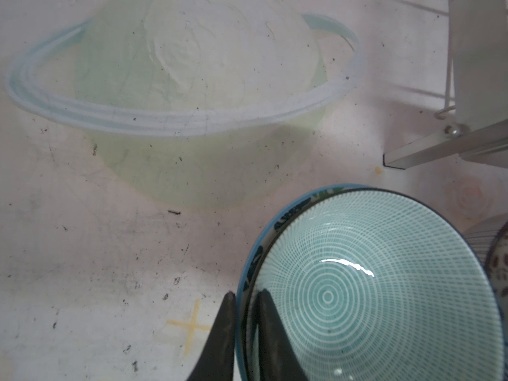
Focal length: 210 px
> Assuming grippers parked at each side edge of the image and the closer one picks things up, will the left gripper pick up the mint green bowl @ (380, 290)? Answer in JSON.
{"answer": "no"}
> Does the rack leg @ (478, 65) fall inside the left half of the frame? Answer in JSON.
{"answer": "no"}
